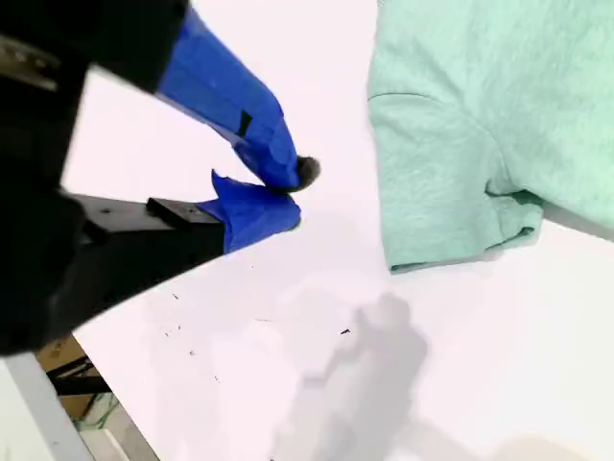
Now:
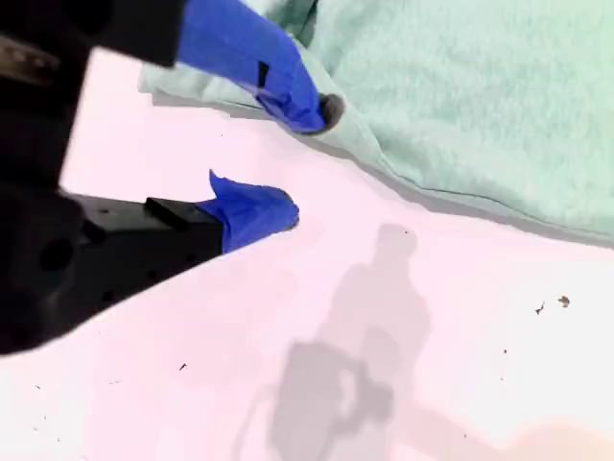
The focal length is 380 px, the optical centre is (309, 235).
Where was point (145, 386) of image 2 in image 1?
[304, 336]
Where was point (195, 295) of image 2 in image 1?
[389, 258]
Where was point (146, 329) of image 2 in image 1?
[314, 278]
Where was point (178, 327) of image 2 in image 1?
[359, 287]
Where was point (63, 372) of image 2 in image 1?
[204, 293]
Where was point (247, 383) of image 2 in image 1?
[441, 372]
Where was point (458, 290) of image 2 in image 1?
out of view
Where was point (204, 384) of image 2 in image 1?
[383, 357]
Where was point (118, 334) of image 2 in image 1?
[277, 274]
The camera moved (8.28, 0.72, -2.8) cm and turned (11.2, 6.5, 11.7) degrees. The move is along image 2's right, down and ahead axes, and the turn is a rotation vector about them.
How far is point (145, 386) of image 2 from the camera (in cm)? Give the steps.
Match in image 1: (304, 336)
Lens distortion: small
With the camera's turn undone = (304, 336) rotated by (-11.2, -6.5, -11.7) degrees = (289, 425)
Disparity in x = 289 − 145 = 144 px
Pixels from centre = 289 − 309 = -20 px
Depth = (focal length × move right − pixels from centre × move ahead) / disparity = (380 × 8.28 − (-20) × (-2.8)) / 144 = (3146.4 − 56) / 144 = 3090.4 / 144 = 21.5 cm
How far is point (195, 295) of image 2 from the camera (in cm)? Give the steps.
Match in image 1: (389, 258)
Lens distortion: small
With the camera's turn undone = (389, 258) rotated by (-11.2, -6.5, -11.7) degrees = (357, 320)
Disparity in x = 357 − 195 = 162 px
Pixels from centre = 357 − 309 = 48 px
Depth = (focal length × move right − pixels from centre × move ahead) / disparity = (380 × 8.28 − 48 × (-2.8)) / 162 = (3146.4 − (-134.4)) / 162 = 3280.8 / 162 = 20.3 cm
